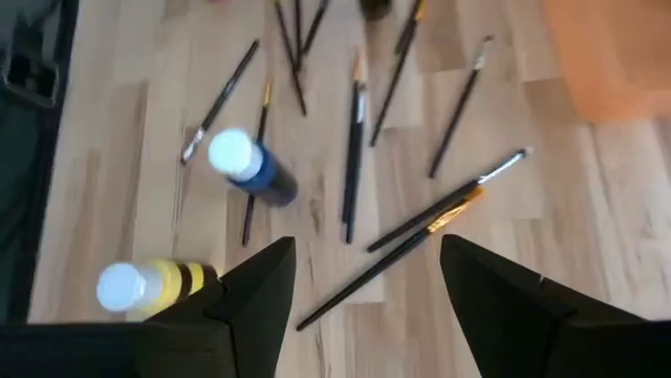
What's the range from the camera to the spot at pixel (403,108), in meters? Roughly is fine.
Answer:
approx. 0.30 m
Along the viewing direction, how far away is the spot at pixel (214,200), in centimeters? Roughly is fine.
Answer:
approx. 30 cm
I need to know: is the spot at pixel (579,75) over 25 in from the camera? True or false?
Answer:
false
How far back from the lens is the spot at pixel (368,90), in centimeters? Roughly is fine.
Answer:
approx. 31 cm
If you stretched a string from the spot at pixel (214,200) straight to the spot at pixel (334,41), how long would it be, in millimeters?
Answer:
approx. 186 mm
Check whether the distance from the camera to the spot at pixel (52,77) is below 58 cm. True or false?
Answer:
true
